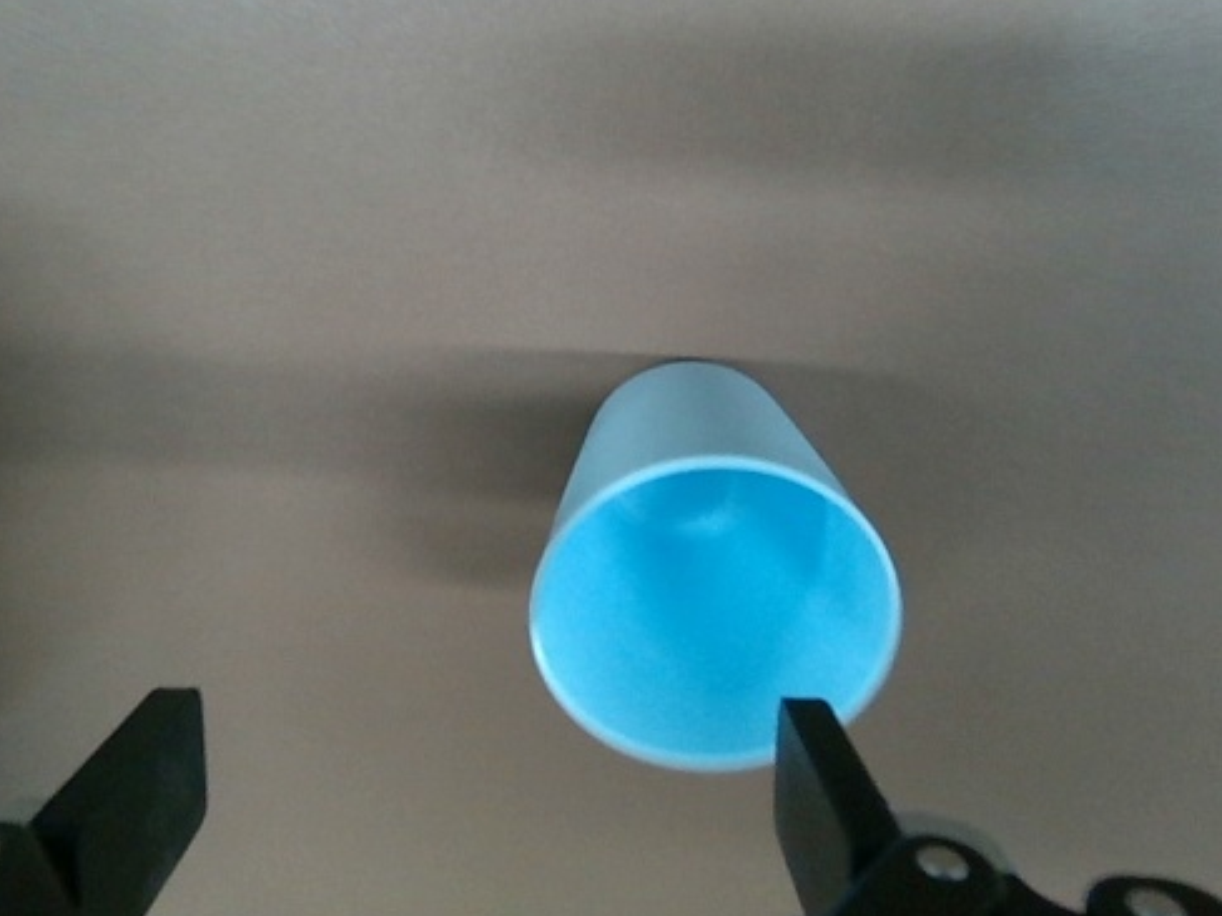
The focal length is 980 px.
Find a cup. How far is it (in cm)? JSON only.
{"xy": [713, 583], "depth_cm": 26.3}
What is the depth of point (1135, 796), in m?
0.32
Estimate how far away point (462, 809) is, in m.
0.34
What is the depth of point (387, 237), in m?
0.26
